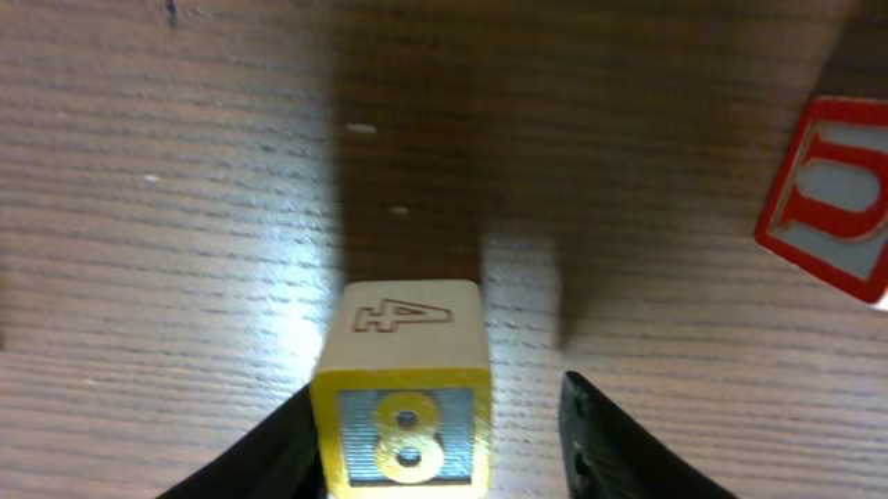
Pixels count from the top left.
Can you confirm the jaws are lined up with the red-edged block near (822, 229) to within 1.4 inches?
No.
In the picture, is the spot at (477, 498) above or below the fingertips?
Below.
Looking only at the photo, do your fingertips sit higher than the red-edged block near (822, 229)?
No.
